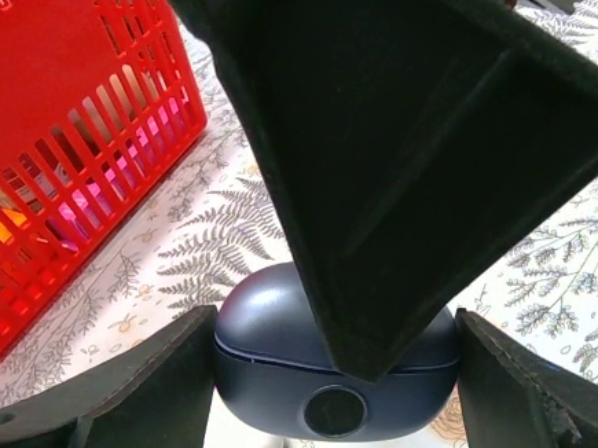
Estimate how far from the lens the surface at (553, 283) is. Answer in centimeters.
32
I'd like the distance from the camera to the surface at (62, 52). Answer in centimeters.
39
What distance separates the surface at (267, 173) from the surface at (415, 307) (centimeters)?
4
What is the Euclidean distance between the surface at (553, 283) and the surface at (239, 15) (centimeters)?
30
